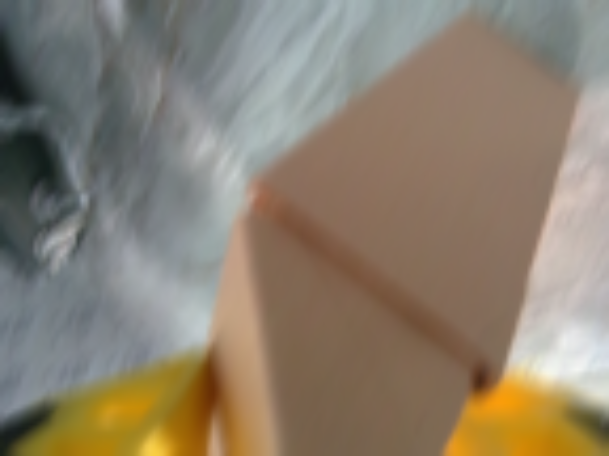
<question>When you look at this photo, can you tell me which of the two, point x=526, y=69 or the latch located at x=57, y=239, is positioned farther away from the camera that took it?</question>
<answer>The latch located at x=57, y=239.</answer>
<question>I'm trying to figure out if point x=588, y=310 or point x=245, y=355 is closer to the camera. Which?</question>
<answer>Point x=245, y=355.</answer>
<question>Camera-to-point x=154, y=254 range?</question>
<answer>354 millimeters.</answer>
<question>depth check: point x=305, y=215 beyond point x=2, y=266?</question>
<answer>No.</answer>
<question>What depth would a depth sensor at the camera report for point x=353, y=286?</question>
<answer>63 millimeters.</answer>
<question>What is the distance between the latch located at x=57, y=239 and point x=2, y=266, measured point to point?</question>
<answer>363 millimeters.</answer>
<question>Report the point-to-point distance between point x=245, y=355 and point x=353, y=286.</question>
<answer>22 millimeters.</answer>
